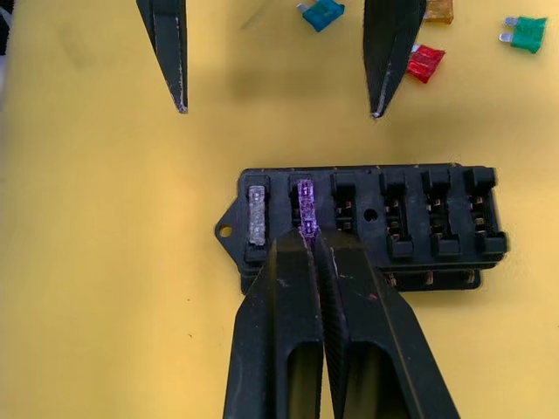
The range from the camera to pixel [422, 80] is 16.0cm.
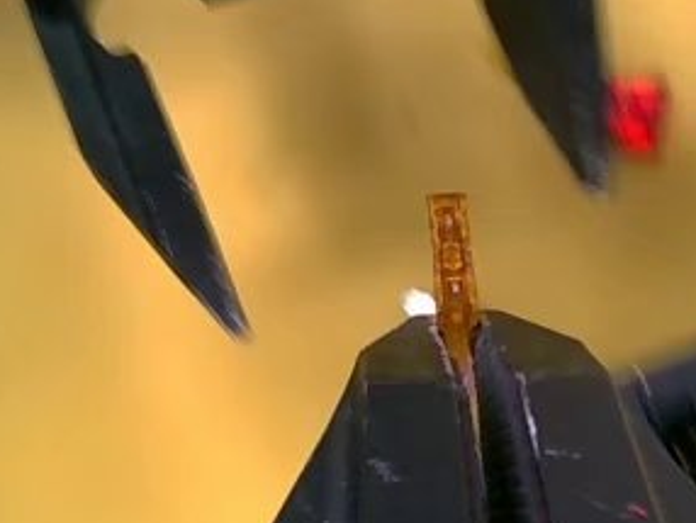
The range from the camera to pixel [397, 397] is 7.4cm.
